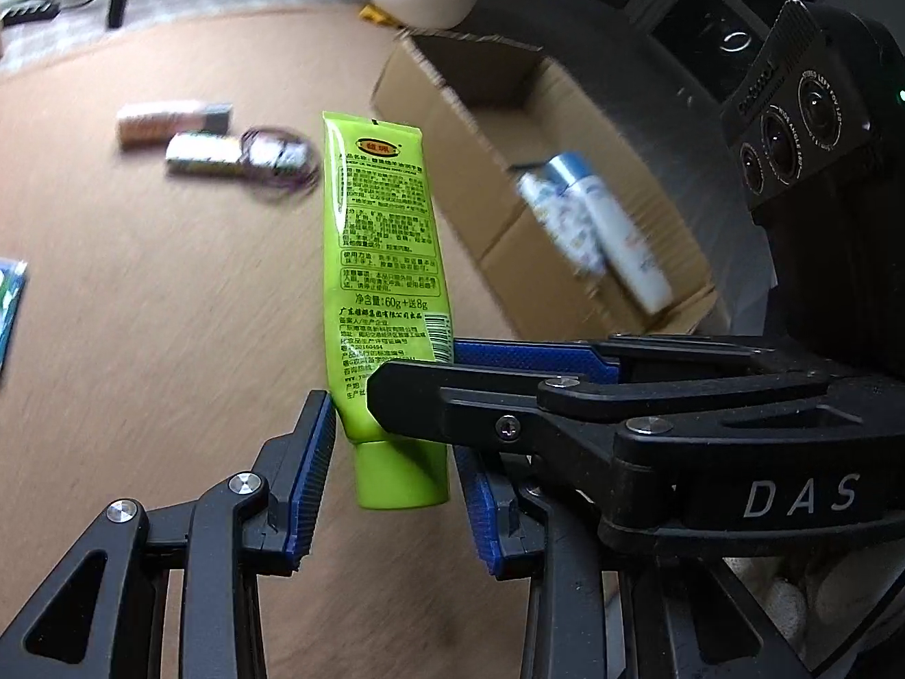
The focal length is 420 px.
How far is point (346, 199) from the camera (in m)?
0.141
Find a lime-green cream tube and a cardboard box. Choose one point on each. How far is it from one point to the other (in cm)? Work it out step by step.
Lime-green cream tube: pixel (384, 268), depth ≈ 13.3 cm
Cardboard box: pixel (491, 104), depth ≈ 34.6 cm
Difference across the image ≈ 18.4 cm
Depth difference = 34.6 - 13.3 = 21.3 cm
Distance = √(difference across the image² + depth difference²) = √(18.4² + 21.3²) = 28.1 cm
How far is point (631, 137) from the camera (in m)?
0.479
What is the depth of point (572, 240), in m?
0.243
